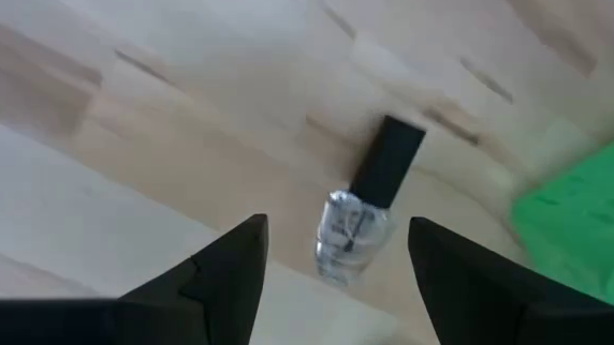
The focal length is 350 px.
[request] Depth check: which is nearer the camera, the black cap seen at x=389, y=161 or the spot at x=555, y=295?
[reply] spot at x=555, y=295
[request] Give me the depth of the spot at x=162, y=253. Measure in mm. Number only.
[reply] 129
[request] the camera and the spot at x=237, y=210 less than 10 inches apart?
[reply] Yes
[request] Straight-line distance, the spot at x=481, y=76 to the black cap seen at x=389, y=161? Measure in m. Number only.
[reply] 0.045
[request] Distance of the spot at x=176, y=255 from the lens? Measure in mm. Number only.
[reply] 130
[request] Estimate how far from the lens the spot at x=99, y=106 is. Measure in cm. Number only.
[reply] 11.2
